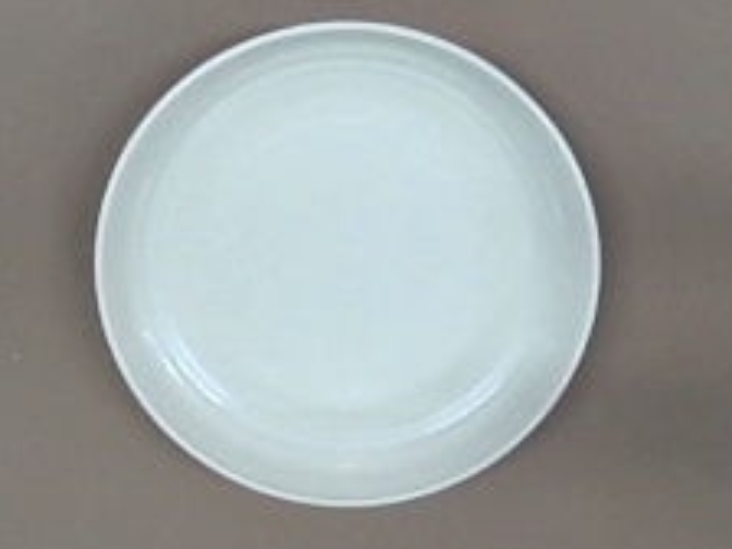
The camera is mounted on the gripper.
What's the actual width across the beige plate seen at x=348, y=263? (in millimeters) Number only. 201
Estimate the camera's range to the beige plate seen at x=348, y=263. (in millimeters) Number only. 518
